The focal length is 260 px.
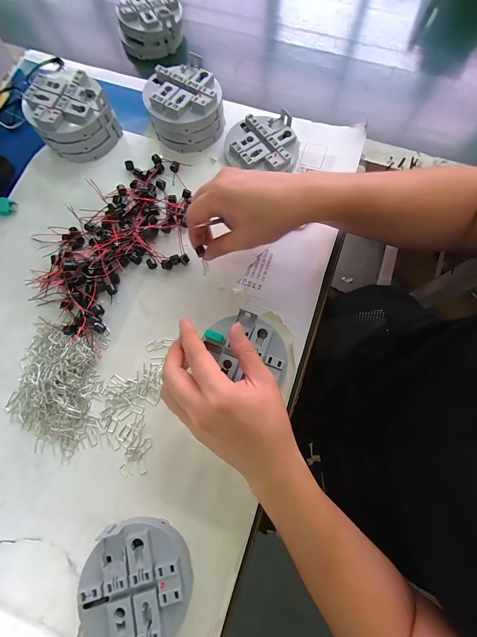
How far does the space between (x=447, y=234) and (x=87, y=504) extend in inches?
19.44

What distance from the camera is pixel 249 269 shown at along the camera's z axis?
13.45 inches

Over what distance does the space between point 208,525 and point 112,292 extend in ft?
0.93

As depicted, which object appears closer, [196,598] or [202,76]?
[196,598]

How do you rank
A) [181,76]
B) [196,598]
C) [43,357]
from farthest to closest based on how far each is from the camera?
[181,76]
[43,357]
[196,598]

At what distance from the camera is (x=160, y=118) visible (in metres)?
0.34

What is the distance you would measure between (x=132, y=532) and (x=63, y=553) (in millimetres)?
80

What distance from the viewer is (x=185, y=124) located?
341 mm

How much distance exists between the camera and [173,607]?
0.24 metres

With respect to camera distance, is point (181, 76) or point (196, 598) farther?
point (181, 76)

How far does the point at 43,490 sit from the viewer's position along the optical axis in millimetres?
281

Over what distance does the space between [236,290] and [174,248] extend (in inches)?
3.89

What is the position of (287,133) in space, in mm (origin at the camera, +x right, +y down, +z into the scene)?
(68, -256, 366)

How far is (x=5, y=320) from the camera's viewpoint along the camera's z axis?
32.8 centimetres

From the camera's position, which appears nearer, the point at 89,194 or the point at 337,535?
the point at 337,535

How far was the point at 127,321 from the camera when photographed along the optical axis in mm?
329

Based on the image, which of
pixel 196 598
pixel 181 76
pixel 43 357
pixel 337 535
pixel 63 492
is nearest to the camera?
pixel 337 535

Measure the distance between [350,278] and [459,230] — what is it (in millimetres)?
893

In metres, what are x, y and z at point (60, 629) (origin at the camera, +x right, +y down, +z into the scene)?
(-0.170, 0.297, 0.252)

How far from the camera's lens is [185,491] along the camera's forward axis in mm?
280

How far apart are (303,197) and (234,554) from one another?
1.164ft

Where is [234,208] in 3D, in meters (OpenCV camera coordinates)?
(-0.004, -0.104, 0.249)

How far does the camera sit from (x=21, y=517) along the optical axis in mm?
274
